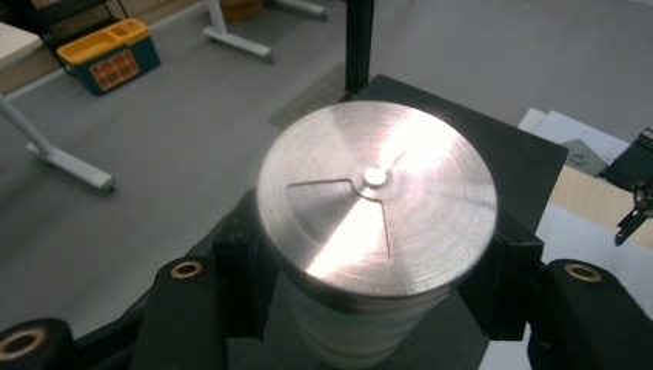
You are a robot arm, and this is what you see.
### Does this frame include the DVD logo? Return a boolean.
false

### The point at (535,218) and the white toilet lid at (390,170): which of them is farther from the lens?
not in frame

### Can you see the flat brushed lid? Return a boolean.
true

